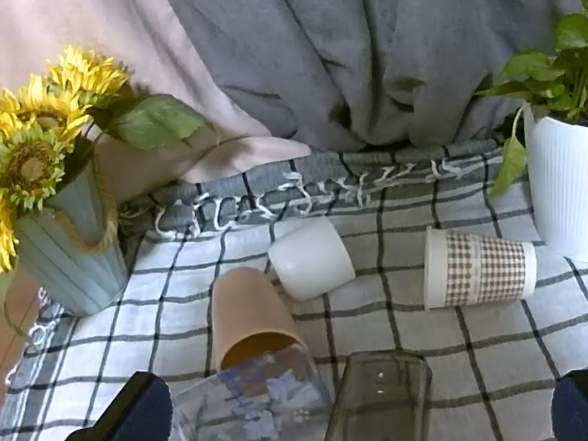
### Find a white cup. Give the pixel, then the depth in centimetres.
(310, 258), 45.0 centimetres

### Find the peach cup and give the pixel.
(252, 317)

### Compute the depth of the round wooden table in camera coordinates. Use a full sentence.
I don't see the round wooden table anywhere in the frame.

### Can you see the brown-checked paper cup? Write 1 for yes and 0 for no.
1

